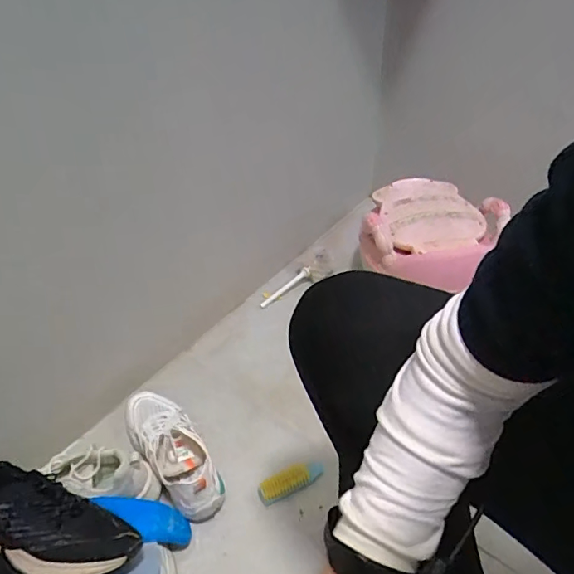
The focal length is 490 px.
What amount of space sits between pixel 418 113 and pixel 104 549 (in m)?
1.406

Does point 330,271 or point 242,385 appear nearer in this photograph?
point 242,385

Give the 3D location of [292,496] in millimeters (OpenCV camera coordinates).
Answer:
(9, 355, 835)

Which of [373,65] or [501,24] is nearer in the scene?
[373,65]

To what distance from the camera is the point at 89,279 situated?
843mm

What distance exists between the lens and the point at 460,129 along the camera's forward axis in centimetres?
164.6

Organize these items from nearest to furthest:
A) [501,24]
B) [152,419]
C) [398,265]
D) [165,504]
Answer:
[165,504] < [152,419] < [398,265] < [501,24]

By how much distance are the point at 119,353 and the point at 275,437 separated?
1.205ft

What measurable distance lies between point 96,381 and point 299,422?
1.406ft

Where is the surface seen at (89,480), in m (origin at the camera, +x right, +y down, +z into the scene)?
(-0.319, 0.313, 0.796)

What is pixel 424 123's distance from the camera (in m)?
1.556

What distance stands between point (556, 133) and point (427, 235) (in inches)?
41.73

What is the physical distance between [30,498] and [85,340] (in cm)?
30.6

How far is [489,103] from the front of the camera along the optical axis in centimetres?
163.2

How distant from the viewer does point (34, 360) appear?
91.0 cm

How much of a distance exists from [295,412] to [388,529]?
61.9cm

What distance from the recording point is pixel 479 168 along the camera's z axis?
1.750 m

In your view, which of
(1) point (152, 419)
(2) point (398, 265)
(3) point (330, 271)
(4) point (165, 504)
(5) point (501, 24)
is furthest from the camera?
(5) point (501, 24)

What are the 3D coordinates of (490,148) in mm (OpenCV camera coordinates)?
(710, -482, 1719)

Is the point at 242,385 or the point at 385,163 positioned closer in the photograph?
the point at 242,385

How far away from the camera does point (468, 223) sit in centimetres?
108.4

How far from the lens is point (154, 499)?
0.807 meters

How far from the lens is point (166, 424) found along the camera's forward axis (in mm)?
857
